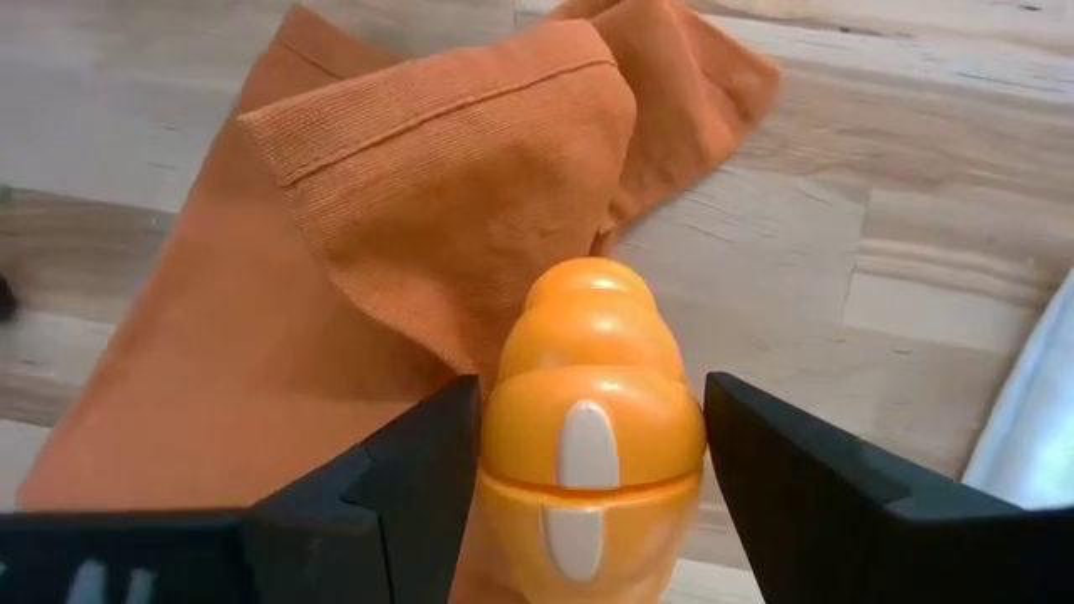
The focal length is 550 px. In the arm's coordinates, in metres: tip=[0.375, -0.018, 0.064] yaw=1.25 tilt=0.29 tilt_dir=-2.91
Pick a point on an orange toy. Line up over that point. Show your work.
Orange toy: at (591, 425)
Going straight down, the gripper lands at: (601, 394)
Error right in the image ~ 0.000 m
Error up in the image ~ 0.001 m
Image right, in the arm's axes = (cos(yaw), sin(yaw)) = (cos(1.25), sin(1.25)) = (0.315, 0.949)
Image up, in the arm's axes = (-sin(yaw), cos(yaw)) = (-0.949, 0.315)
Move = error right * image right + error up * image up = 0.000 * (0.315, 0.949) + 0.001 * (-0.949, 0.315) = (-0.001, 0.000) m
New position = tip + move = (0.375, -0.018) + (-0.001, 0.000) = (0.374, -0.018) m
Length of the move = sqrt((-0.001)**2 + 0.000**2) = 0.001 m
Already lined up (within 0.02 m)? 0.001 < 0.02, so yes
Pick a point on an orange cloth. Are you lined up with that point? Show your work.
Orange cloth: at (460, 166)
Going straight down, the gripper lands at: (601, 394)
Error right in the image ~ -0.032 m
Error up in the image ~ 0.046 m
Image right, in the arm's axes = (cos(yaw), sin(yaw)) = (cos(1.25), sin(1.25)) = (0.315, 0.949)
Image up, in the arm's axes = (-sin(yaw), cos(yaw)) = (-0.949, 0.315)
Move = error right * image right + error up * image up = -0.032 * (0.315, 0.949) + 0.046 * (-0.949, 0.315) = (-0.054, -0.016) m
New position = tip + move = (0.375, -0.018) + (-0.054, -0.016) = (0.321, -0.034) m
Length of the move = sqrt((-0.054)**2 + (-0.016)**2) = 0.056 m
Lined up (within 0.02 m)? 0.056 >= 0.02, so no
